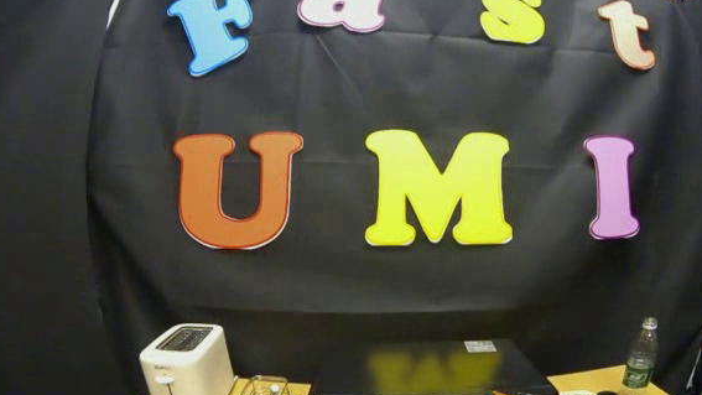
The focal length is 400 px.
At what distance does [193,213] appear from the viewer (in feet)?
2.754

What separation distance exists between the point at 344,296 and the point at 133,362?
60.7cm

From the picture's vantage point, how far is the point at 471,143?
0.822 meters

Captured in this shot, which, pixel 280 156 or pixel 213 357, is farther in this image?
pixel 280 156

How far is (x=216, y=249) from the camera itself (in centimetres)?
82.7

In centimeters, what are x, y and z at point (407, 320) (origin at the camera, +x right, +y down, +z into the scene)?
(11.6, 29.1, 78.5)

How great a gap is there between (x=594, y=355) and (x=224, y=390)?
2.784ft

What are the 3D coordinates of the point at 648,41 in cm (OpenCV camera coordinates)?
(79.0, -52.4, 78.2)

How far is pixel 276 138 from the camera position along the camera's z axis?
0.843 meters

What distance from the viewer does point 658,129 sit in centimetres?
76.4

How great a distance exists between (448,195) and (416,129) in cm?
17.5

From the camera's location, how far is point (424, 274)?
795mm

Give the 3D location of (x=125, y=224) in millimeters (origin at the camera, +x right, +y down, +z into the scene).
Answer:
(-536, 59, 825)

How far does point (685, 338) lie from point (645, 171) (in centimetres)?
53.8

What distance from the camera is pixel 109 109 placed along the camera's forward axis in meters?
0.825

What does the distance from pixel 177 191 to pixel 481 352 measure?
2.403 feet

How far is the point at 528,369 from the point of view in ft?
1.458

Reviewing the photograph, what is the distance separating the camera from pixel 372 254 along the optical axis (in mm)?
807

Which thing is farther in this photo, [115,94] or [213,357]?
[115,94]

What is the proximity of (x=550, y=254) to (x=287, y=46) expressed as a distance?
0.803 metres
